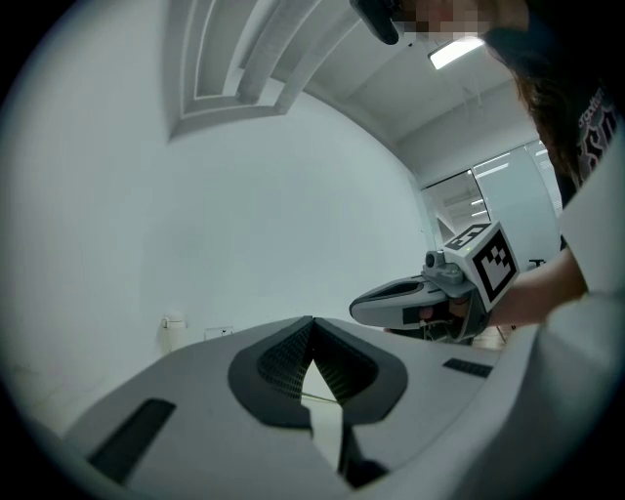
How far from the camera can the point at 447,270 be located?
127mm

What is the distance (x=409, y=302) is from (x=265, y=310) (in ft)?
1.52

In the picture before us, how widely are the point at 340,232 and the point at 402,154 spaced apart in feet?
10.00

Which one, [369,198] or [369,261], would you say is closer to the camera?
[369,261]

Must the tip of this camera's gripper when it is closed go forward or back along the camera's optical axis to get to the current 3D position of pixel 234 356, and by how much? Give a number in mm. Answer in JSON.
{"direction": "back", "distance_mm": 56}

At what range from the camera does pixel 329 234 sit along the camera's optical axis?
702 millimetres

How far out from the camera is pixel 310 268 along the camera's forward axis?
60.6cm

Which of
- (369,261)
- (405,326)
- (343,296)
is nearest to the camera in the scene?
(405,326)

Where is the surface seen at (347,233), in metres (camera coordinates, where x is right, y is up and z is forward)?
(0.186, 0.077, 0.772)

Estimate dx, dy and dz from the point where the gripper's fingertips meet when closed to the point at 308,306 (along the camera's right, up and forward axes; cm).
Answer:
(-2.5, -17.7, 45.2)

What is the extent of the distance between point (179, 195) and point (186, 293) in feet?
1.07

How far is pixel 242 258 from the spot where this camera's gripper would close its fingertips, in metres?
0.44

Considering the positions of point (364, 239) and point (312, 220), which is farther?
point (364, 239)

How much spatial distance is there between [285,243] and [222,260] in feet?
0.78

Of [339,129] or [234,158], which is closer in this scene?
[234,158]

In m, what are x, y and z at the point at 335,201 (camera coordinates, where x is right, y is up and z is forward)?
(0.125, 0.253, 0.775)

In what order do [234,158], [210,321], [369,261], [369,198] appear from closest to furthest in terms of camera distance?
1. [210,321]
2. [234,158]
3. [369,261]
4. [369,198]

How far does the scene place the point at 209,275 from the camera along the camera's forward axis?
405mm

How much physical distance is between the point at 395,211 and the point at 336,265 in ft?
2.95

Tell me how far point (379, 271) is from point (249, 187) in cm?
84.0

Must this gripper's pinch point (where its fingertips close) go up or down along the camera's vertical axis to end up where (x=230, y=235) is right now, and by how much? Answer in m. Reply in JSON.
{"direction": "up", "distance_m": 0.096}

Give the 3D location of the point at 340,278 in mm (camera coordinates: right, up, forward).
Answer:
(132, -145, 682)

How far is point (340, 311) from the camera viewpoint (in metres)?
0.64

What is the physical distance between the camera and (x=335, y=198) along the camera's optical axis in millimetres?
782

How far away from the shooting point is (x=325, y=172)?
2.584 ft

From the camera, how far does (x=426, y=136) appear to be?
6.639 feet

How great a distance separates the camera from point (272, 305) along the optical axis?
19.39 inches
